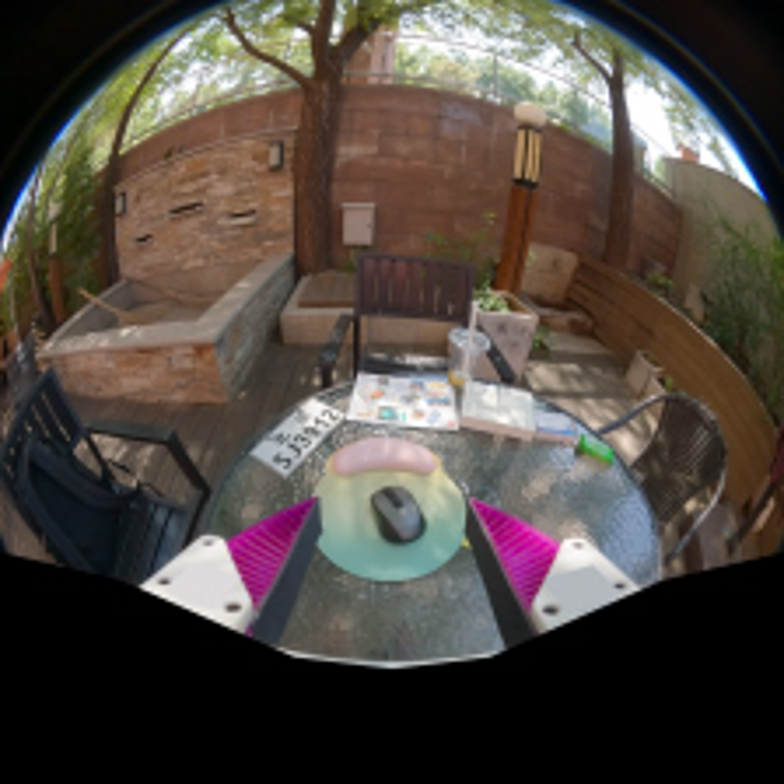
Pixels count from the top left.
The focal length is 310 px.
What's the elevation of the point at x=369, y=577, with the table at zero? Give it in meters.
Its height is 0.000 m.
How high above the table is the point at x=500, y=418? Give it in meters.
It's 0.027 m up.
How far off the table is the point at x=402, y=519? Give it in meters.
It's 0.040 m up.
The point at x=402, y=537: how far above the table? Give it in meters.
It's 0.028 m up.
